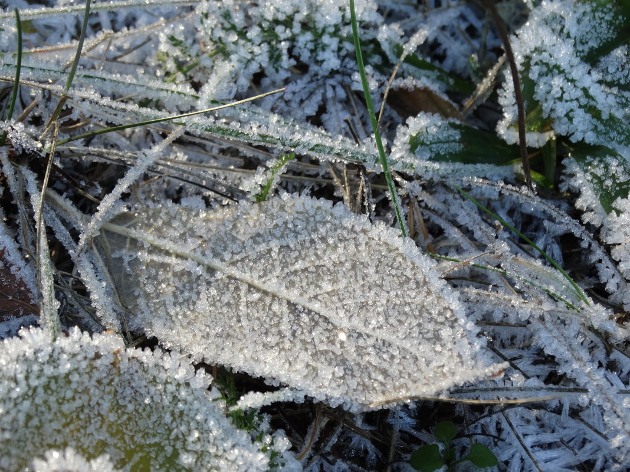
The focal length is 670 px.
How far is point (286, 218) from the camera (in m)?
0.106
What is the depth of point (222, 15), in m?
0.127
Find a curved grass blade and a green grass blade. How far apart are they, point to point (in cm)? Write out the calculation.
Curved grass blade: pixel (530, 243), depth ≈ 10.8 cm
Green grass blade: pixel (166, 118), depth ≈ 10.8 cm
Gap in the image plane ≈ 6.2 cm
Depth gap = 10.8 - 10.8 = 0.0 cm
Total distance = √(gap in the image plane² + depth gap²) = √(6.2² + 0.0²) = 6.2 cm
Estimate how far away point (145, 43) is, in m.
0.134
